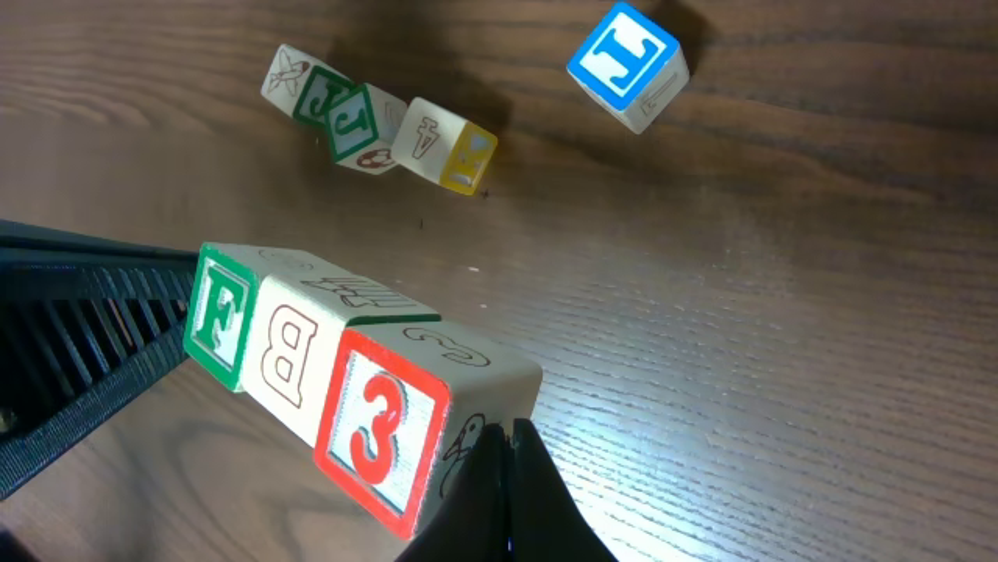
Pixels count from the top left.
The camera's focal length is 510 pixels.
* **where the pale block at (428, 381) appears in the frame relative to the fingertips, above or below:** Above.
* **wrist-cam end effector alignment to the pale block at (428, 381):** Left by 11 millimetres, up by 20 millimetres.
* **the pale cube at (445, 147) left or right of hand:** Left.
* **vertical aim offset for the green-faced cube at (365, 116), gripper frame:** Up by 43 millimetres.
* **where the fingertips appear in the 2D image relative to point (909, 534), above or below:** Above.
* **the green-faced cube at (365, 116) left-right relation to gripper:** Left.
